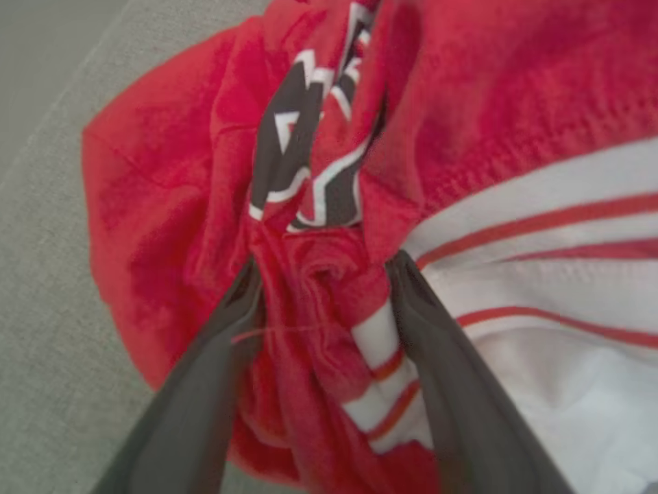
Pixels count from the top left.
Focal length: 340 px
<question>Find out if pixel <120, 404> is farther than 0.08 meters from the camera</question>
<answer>Yes</answer>
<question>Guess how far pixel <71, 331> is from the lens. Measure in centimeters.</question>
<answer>Estimated at 13.4 centimeters.</answer>
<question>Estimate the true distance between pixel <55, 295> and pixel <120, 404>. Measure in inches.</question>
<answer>Looks like 2.1 inches.</answer>
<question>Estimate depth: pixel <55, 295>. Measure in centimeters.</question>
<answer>13.7 centimeters from the camera.</answer>
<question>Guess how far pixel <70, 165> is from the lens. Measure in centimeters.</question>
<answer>Its depth is about 13.9 centimeters.</answer>
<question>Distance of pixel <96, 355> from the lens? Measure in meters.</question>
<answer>I'd estimate 0.132 meters.</answer>
